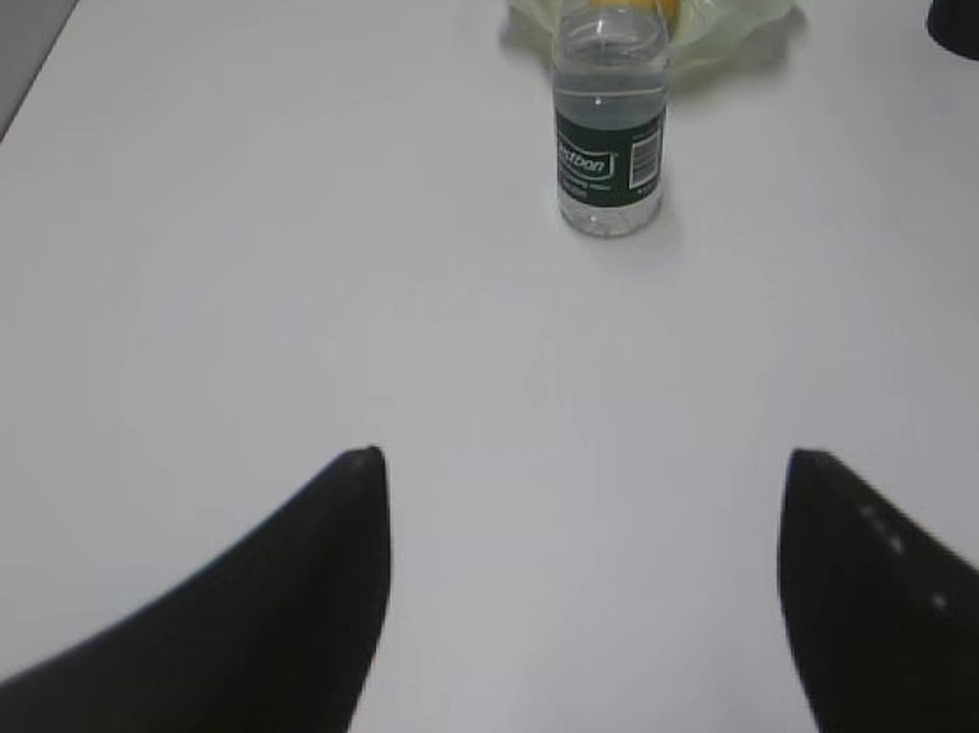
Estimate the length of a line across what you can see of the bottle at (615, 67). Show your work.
Real size ≈ 5.6 cm
Endpoints: (553, 64), (668, 71)
Size in pixels = √((668 − 553)² + (71 − 64)²) = 115 px
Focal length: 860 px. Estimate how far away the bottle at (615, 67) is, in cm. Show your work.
Distance = focal length × real size ÷ size in pixels = 860 × 5.6 ÷ 115 = 41.9 cm
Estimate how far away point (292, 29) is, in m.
0.633
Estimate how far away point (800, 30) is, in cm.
61.7
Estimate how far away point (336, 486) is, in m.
0.104
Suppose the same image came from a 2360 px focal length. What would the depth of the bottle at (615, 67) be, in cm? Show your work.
Distance = focal length × real size ÷ size in pixels = 2360 × 5.6 ÷ 115 = 114.9 cm
